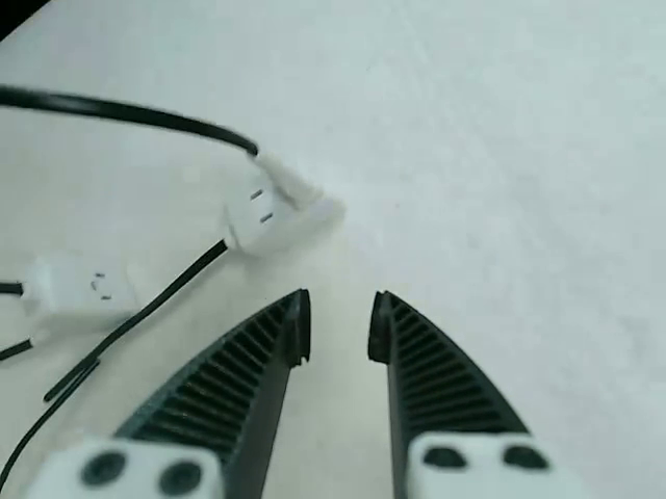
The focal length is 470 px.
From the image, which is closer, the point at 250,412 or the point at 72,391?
the point at 250,412

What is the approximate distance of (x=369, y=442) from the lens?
192 millimetres

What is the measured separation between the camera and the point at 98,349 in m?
0.240

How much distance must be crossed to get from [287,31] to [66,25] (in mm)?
158

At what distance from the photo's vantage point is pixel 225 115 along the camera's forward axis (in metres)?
0.245

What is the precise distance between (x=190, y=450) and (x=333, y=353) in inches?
5.13

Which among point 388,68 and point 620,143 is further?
point 388,68

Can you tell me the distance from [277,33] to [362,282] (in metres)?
0.136

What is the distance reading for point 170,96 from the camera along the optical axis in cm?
25.9

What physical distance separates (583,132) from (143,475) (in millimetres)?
187

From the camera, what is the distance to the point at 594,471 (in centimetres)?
16.5

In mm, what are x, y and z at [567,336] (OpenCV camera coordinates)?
(88, 34, 175)

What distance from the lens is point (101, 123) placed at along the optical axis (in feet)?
0.896

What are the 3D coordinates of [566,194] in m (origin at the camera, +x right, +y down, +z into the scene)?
(0.092, -0.019, 0.183)

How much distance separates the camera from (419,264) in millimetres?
197

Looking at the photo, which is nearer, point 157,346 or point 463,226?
point 463,226

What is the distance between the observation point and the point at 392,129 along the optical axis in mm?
212

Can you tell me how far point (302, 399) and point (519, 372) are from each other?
0.292ft

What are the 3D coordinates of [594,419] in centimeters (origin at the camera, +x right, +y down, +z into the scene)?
(9.5, 6.2, 16.8)

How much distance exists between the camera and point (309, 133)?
8.89 inches

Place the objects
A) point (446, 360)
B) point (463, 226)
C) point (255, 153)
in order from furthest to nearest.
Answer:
point (463, 226)
point (255, 153)
point (446, 360)

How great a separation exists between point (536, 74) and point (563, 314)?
0.097 meters

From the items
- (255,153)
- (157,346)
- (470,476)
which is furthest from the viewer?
(157,346)
